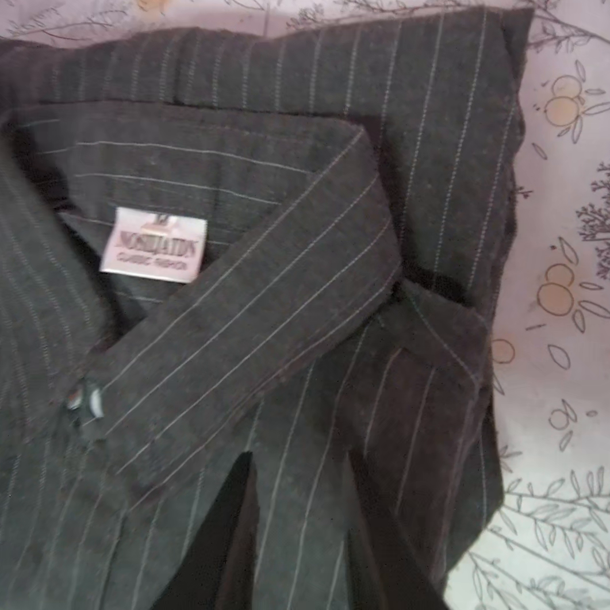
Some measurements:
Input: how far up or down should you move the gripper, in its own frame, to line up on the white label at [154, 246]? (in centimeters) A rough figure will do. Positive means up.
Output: 3
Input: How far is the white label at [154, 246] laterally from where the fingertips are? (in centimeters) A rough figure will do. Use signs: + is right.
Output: -5
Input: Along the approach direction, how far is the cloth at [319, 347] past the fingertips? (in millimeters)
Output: 32
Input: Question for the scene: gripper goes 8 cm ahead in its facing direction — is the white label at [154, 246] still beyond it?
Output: No
